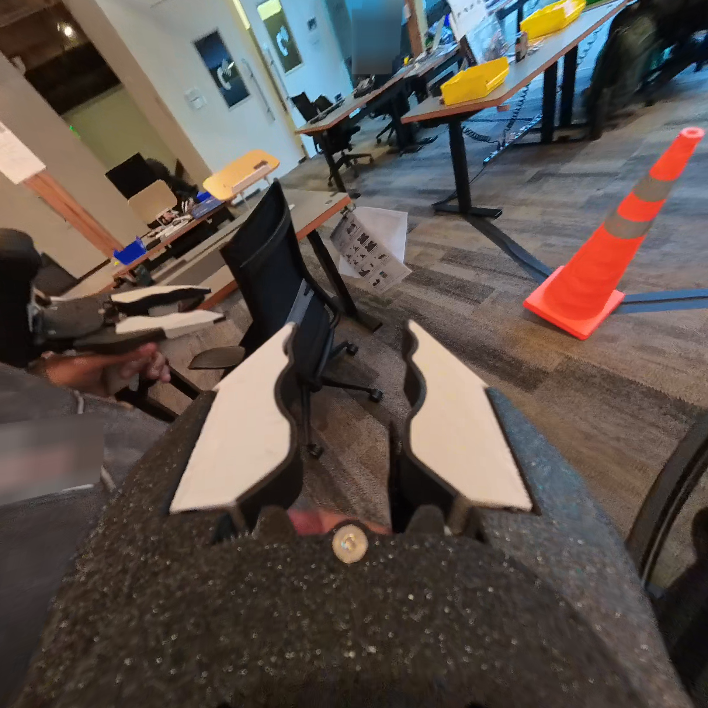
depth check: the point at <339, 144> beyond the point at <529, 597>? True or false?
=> true
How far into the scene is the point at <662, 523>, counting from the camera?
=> 0.22m
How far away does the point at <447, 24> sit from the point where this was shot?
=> 3.43m
